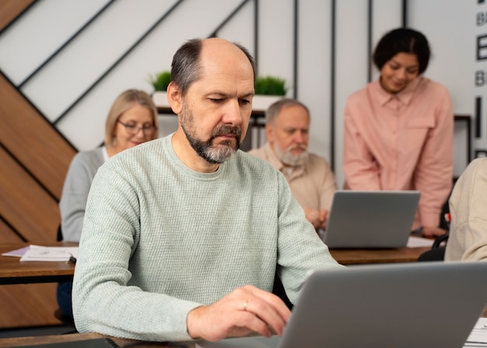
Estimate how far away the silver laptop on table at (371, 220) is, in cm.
240.2
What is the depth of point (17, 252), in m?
2.27
